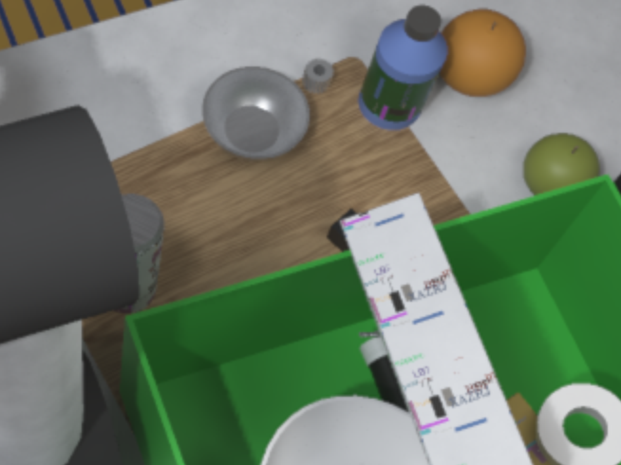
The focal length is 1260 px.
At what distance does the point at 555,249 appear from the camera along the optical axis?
3.734ft

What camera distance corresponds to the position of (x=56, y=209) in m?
0.592

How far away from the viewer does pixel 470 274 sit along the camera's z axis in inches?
44.11

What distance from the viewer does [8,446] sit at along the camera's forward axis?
2.695ft

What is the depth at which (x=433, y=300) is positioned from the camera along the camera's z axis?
0.842 metres

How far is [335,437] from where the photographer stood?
37.63 inches
